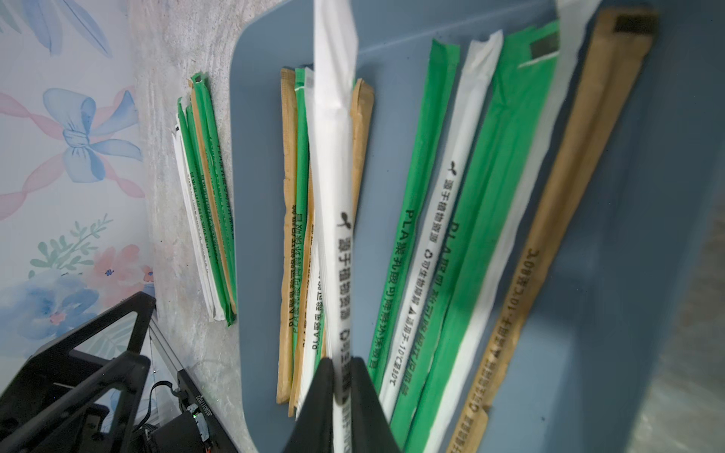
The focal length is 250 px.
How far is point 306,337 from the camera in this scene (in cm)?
18.6

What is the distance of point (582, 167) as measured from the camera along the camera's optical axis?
8.5 cm

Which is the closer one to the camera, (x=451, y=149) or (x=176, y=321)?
(x=451, y=149)

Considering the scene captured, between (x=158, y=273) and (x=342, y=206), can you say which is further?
(x=158, y=273)

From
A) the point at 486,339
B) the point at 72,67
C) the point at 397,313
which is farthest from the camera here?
the point at 72,67

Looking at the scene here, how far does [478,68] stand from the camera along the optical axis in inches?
3.80

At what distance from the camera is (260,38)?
0.139 m

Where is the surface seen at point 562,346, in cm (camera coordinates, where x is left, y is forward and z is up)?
(-8.3, 9.7, -4.3)

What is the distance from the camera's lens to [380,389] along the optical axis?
0.486 feet

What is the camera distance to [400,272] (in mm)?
132

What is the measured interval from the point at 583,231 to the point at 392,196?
0.254ft

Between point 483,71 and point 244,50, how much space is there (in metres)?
0.128

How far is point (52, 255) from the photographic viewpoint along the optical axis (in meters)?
0.439

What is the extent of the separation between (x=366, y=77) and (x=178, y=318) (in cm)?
46.6

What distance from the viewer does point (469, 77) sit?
0.099m

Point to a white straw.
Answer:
(333, 156)

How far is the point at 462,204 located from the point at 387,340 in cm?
8.1

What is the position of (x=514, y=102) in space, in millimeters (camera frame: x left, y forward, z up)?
(-59, 90, 41)
